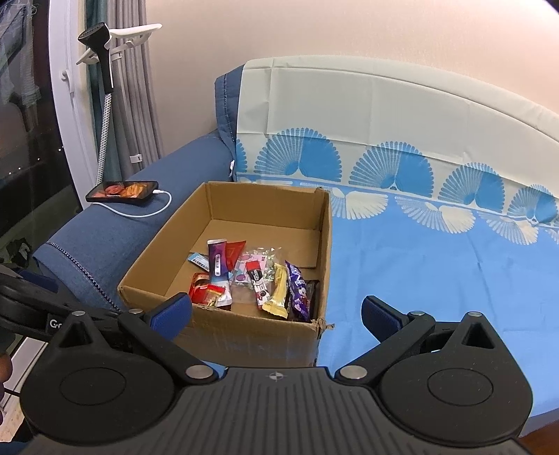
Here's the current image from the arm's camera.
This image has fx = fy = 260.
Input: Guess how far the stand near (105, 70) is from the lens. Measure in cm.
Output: 58.3 centimeters.
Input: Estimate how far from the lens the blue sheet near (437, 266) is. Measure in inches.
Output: 19.8 inches.
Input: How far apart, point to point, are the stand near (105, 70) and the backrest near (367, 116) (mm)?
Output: 843 millimeters.
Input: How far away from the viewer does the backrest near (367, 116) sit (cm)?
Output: 67.3 centimeters.
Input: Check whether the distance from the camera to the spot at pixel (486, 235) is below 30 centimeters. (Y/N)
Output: N.
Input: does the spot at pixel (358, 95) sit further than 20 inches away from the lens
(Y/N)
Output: Y.
